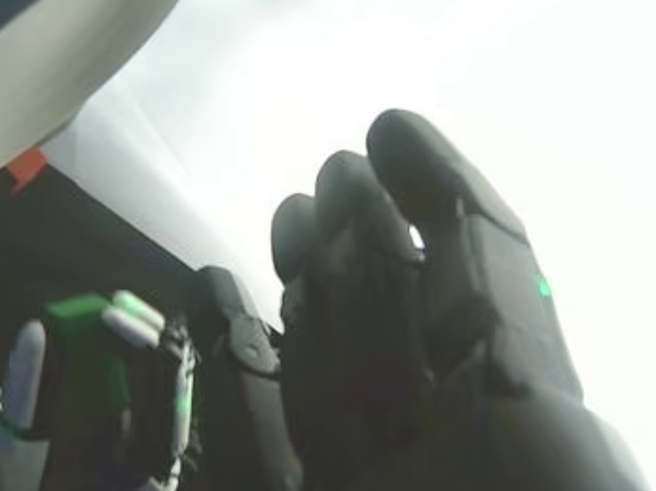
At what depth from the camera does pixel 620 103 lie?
1.367 ft

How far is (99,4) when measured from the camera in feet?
1.150

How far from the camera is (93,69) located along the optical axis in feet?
1.260

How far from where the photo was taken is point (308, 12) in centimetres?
44.8

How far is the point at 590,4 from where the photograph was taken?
39.2 centimetres

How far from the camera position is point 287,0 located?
447 mm
